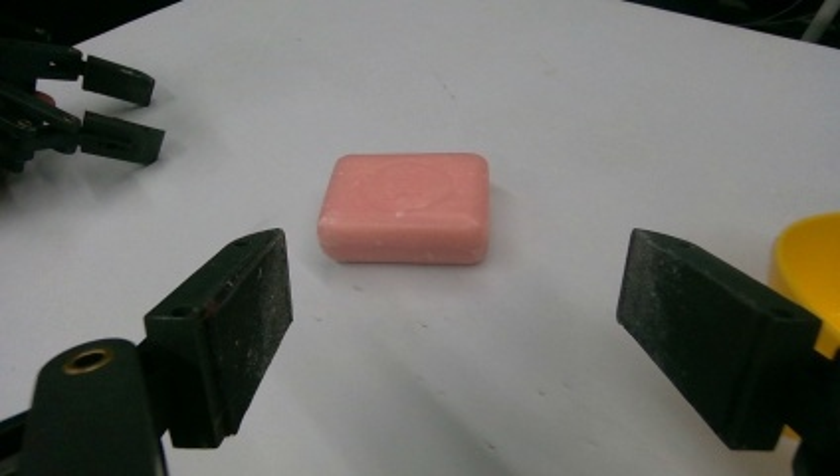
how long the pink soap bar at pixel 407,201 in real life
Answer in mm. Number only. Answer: 74
